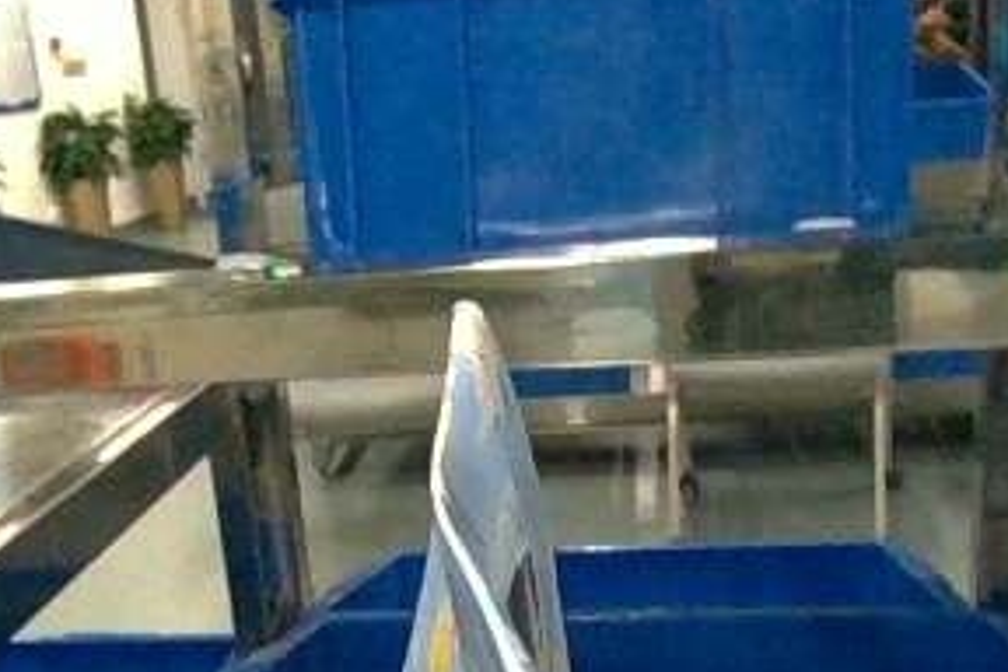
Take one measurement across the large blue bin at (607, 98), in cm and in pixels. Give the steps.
Actual size ≈ 32.5 cm
Edges: (299, 126), (913, 71)
Size in the image = sqrt((913 - 299)^2 + (126 - 71)^2) = 616 px
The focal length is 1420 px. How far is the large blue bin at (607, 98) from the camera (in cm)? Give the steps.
Depth = focal length * actual size / size in the image = 1420 * 32.5 / 616 = 74.9 cm
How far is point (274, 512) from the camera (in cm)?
135.2
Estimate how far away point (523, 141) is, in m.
0.778
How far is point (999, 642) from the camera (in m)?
0.873
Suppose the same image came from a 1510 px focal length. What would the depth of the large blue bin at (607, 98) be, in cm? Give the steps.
Depth = focal length * actual size / size in the image = 1510 * 32.5 / 616 = 79.7 cm
